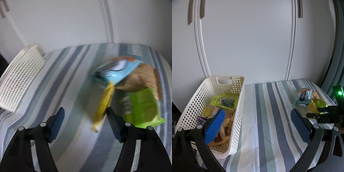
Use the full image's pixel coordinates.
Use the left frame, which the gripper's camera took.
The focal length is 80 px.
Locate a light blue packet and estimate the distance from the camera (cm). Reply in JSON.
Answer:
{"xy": [119, 70], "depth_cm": 12.9}

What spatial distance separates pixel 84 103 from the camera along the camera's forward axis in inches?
6.59

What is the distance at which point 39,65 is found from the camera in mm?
277

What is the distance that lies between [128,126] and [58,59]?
0.307 metres

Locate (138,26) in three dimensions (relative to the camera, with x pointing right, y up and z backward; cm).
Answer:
(17.3, 19.8, -17.4)

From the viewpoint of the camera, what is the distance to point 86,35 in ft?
0.855

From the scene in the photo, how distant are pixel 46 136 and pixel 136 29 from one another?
34.1 cm

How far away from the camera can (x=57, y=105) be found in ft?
0.598

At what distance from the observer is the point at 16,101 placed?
0.212m

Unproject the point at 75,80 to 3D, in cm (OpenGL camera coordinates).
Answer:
(-2.6, 1.5, -20.9)

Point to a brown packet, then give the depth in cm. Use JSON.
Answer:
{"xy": [141, 82], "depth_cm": 12.5}

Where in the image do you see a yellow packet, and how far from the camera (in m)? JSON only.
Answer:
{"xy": [103, 104], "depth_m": 0.105}

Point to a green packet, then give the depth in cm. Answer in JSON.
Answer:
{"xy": [143, 107], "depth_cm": 9.6}

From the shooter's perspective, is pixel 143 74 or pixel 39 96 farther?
pixel 39 96

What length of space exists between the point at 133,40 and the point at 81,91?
0.852ft

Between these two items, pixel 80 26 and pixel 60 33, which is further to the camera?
pixel 60 33

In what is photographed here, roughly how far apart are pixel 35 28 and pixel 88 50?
0.877 ft

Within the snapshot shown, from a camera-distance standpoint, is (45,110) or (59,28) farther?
(59,28)

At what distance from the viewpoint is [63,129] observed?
14.6 cm

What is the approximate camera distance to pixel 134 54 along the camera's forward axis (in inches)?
8.05

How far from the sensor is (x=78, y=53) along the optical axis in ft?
0.902
